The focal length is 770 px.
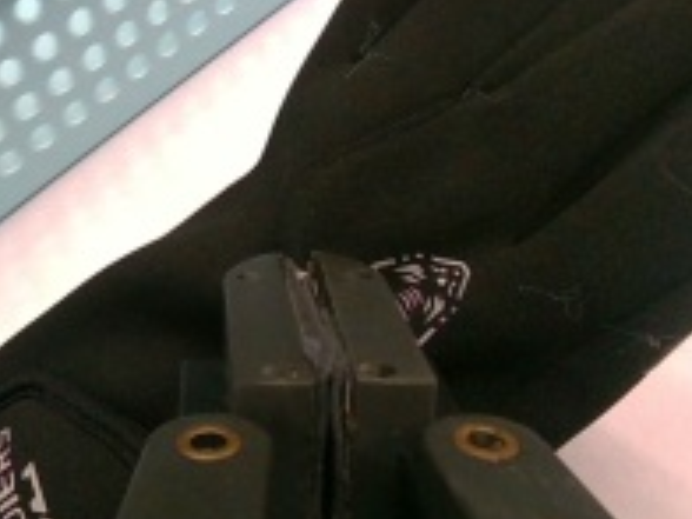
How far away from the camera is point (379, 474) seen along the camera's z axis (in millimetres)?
77

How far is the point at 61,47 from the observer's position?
0.25 meters

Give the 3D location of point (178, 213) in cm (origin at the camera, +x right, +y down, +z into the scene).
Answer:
(-6.0, -1.6, 26.8)

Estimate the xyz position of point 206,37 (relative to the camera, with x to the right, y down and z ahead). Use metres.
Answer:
(-0.056, -0.088, 0.301)

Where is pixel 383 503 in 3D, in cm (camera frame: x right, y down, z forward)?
(0.3, 2.5, 7.8)

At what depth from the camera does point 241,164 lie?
0.28 m

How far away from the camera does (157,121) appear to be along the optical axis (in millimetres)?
294

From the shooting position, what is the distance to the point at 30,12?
22.9 cm

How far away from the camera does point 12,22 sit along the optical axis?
0.23 meters

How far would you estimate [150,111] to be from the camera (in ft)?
0.98

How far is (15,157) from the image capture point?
0.26m

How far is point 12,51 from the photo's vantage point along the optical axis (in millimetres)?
232
